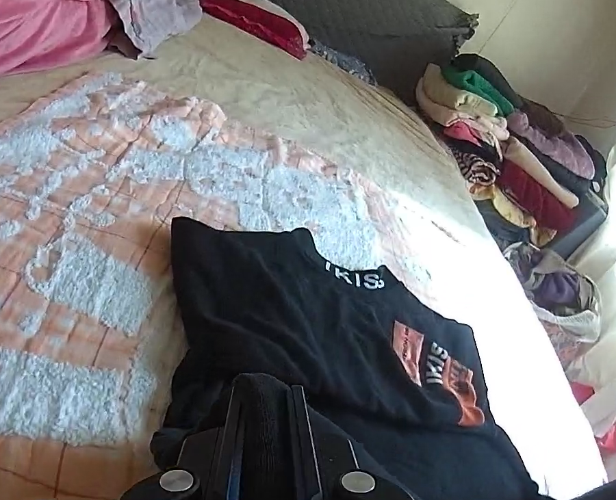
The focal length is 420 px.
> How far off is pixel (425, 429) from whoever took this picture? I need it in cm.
36.4 centimeters
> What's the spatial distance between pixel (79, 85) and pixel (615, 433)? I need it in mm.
2016 millimeters
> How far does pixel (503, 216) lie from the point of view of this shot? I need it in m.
1.775 meters
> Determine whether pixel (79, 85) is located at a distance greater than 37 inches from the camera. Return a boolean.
false
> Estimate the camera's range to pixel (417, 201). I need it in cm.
88.9 centimeters
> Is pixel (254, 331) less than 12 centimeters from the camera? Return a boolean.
false
